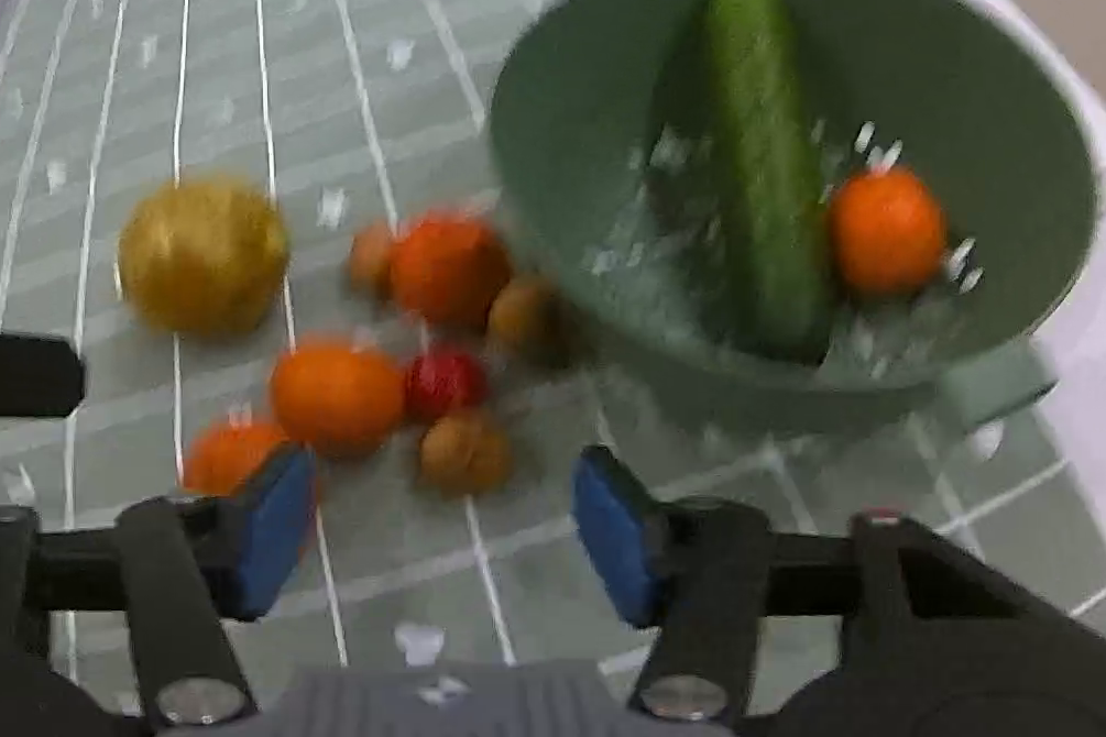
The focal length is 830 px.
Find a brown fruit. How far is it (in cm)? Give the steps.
Location: (466, 453)
Opposite edges: (416, 457), (513, 450)
Apparent size = √((513 - 416)² + (457 - 450)²) = 97 px
True size ≈ 3.0 cm
Distance = focal length × true size / apparent size = 830 × 3.0 / 97 = 25.7 cm
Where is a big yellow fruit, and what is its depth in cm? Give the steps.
Location: (200, 254)
Opposite edges: (186, 339), (217, 174)
Apparent size = √((217 - 186)² + (339 - 174)²) = 168 px
True size ≈ 6.2 cm
Distance = focal length × true size / apparent size = 830 × 6.2 / 168 = 30.6 cm
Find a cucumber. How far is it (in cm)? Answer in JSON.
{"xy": [766, 176], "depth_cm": 25.7}
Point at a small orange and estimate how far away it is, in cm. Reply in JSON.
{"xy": [885, 230], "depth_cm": 24.8}
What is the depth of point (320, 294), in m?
0.325
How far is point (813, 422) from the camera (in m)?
0.200
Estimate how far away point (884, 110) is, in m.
0.294
